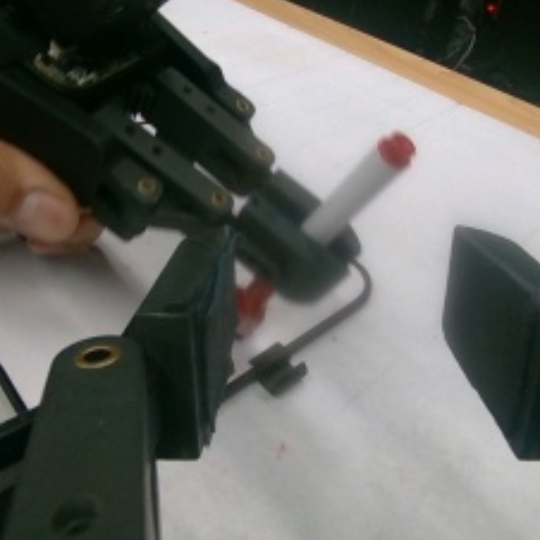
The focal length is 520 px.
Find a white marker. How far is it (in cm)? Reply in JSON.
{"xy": [388, 161], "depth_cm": 15.0}
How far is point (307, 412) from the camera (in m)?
0.20
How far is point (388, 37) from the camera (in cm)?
165.1
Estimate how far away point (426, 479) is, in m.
0.19
